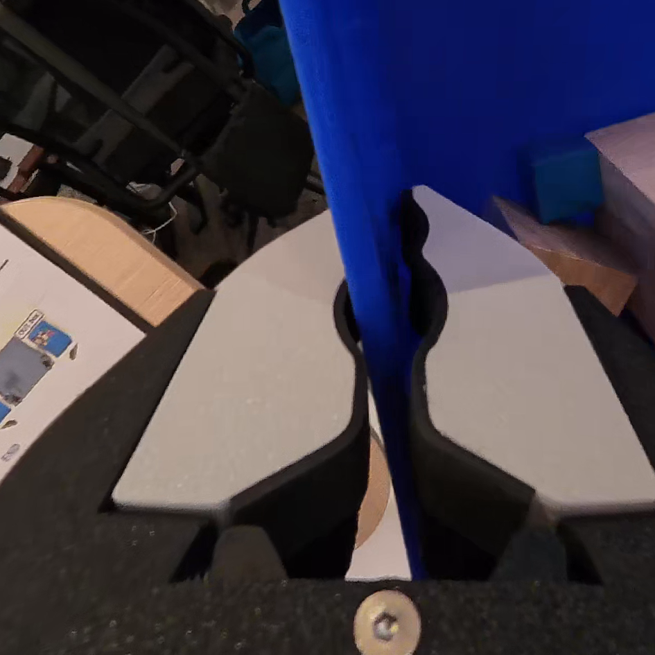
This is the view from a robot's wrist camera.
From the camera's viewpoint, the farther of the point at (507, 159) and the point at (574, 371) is the point at (507, 159).
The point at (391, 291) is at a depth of 10 centimeters.
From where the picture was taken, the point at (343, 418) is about 8 centimeters away.
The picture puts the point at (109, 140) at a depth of 152 centimeters.
